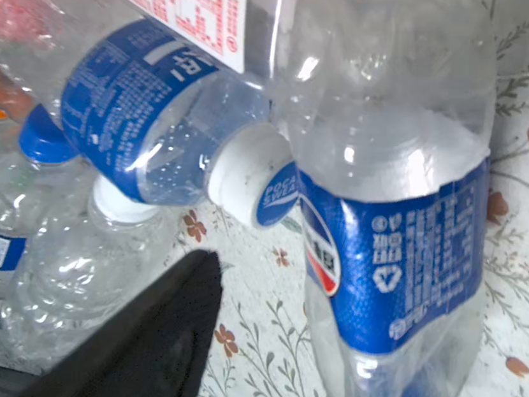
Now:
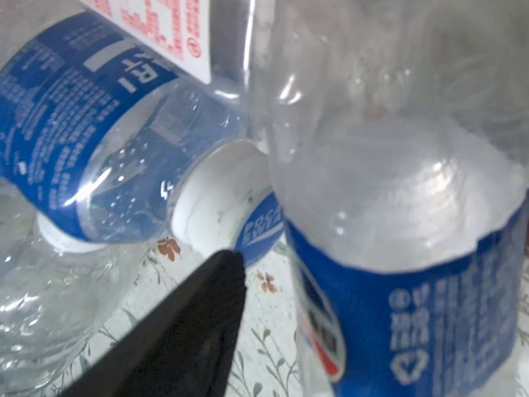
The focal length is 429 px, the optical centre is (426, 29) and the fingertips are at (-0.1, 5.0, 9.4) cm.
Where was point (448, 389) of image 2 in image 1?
[418, 303]
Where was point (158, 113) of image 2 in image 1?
[198, 101]
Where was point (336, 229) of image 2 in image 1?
[335, 172]
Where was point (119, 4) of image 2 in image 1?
[174, 11]
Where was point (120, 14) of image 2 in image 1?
[174, 19]
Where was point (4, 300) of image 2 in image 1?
[64, 260]
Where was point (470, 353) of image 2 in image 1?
[436, 279]
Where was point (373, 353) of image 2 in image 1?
[360, 266]
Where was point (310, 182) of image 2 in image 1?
[318, 139]
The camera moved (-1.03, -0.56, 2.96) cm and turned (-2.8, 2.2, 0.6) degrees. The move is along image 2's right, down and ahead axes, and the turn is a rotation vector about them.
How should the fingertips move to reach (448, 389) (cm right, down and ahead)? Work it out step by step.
Match in image 1: (418, 303)
Lens distortion: small
Without the rotation = (418, 303) rotated by (2.8, -2.2, -0.6) degrees = (405, 275)
Disparity in y = 275 - 389 = -114 px
Pixels from centre = 275 - 29 = 246 px
Depth = (focal length × move down - pixels from centre × move ahead) / disparity = (429 × (-0.56) - 246 × 2.96) / (-114) = (-240.24 - 728.16) / (-114) = -968.4 / (-114) = 8.5 cm
Right of the camera ≈ 0.5 cm
Down from the camera ≈ 6.7 cm
From the fingertips = (right, down, depth) - fingertips = (0.5, 6.7, 8.5) - (-0.1, 5.0, 9.4) = (0.6, 1.7, -0.9) cm
Is that point where the fingertips would close? maybe
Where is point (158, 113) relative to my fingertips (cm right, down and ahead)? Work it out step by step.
Match in image 1: (198, 101)
Lens distortion: small
Without the rotation = (198, 101) rotated by (2.8, -2.2, -0.6) degrees = (179, 83)
Disparity in y = 83 - 113 = -30 px
Pixels from centre = 83 - 29 = 54 px
Depth = (focal length × move down - pixels from centre × move ahead) / disparity = (429 × (-0.56) - 54 × 2.96) / (-30) = (-240.24 - 159.84) / (-30) = -400.08 / (-30) = 13.3 cm
Right of the camera ≈ -8.3 cm
Down from the camera ≈ 2.4 cm
From the fingertips = (right, down, depth) - fingertips = (-8.3, 2.4, 13.3) - (-0.1, 5.0, 9.4) = (-8.2, -2.6, 3.9) cm
Is that point where the fingertips would close? no
